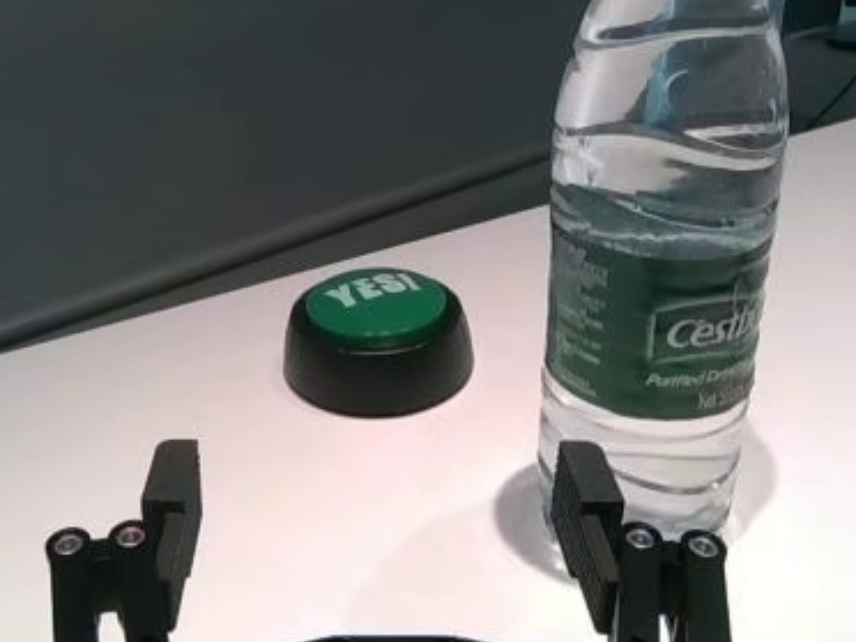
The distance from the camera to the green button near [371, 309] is 0.393 m.
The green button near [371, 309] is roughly 0.061 m across.
